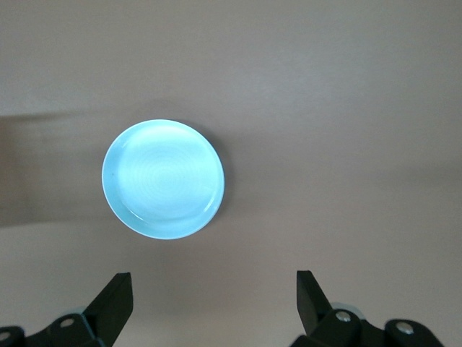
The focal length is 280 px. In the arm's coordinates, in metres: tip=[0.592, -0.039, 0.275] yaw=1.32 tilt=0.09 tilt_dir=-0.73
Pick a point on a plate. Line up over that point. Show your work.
Plate: pixel (164, 179)
Where the gripper would land: (231, 178)
Offset right in the image ≈ -0.105 m
Offset up in the image ≈ -0.001 m
Image right, in the arm's axes = (cos(yaw), sin(yaw)) = (cos(1.32), sin(1.32)) = (0.248, 0.969)
Image up, in the arm's axes = (-sin(yaw), cos(yaw)) = (-0.969, 0.248)
Move = offset right · image right + offset up · image up = -0.105 · (0.248, 0.969) + (-0.001) · (-0.969, 0.248) = (-0.025, -0.102) m
New position = tip + move = (0.592, -0.039) + (-0.025, -0.102) = (0.567, -0.141) m
Length of the move = √((-0.025)² + (-0.102)²) = 0.105 m
Lined up before moving (within 0.02 m)? 0.105 ≥ 0.02, so no
